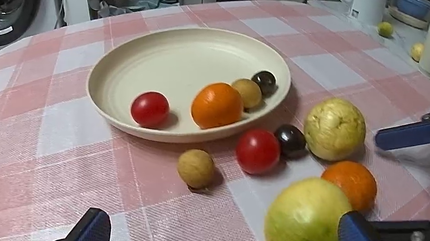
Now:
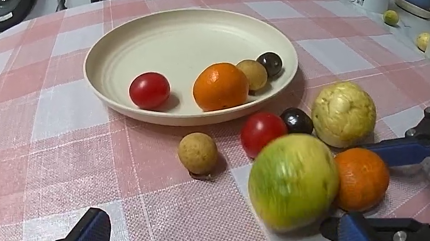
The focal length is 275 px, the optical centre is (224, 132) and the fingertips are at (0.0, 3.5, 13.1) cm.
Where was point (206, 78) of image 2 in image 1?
[203, 98]
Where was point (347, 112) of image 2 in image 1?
[337, 127]
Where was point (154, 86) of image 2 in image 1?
[154, 105]
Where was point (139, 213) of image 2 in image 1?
[141, 225]
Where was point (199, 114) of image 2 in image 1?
[197, 132]
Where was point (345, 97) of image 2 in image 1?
[334, 114]
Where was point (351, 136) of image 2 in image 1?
[342, 150]
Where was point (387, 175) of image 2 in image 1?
[375, 185]
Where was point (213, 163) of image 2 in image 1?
[210, 178]
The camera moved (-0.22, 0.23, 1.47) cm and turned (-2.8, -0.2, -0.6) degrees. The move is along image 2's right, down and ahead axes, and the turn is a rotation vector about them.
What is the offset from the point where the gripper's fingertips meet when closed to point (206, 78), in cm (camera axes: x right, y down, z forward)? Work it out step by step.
Match in image 1: (203, 98)
Lens distortion: small
With the camera's turn undone = (203, 98) rotated by (2.8, 0.2, 0.6) degrees = (204, 84)
Shift in y = 84 − 78 = 6 px, too small to triangulate
Estimated depth ≈ 23.0 cm
Right of the camera = (x − centre x) × depth ÷ focal length = (206 − 224) × 23.0 ÷ 275 = -1.5 cm
Down from the camera = (y − centre y) × depth ÷ focal length = (78 − 132) × 23.0 ÷ 275 = -4.5 cm
From the fingertips = (right, down, depth) − fingertips = (-1.5, -4.5, 23.0) − (0.0, 3.5, 13.1) = (-1.5, -8.0, 9.9) cm
Would closing now pinch that exact spot? no
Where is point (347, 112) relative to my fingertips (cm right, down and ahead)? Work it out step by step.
Match in image 1: (337, 127)
Lens distortion: too large to triangulate
Estimated depth ≈ 20.6 cm
Right of the camera ≈ 9.9 cm
Down from the camera ≈ -1.6 cm
From the fingertips = (right, down, depth) − fingertips = (9.9, -1.6, 20.6) − (0.0, 3.5, 13.1) = (9.9, -5.1, 7.5) cm
Would closing now pinch that exact spot? no
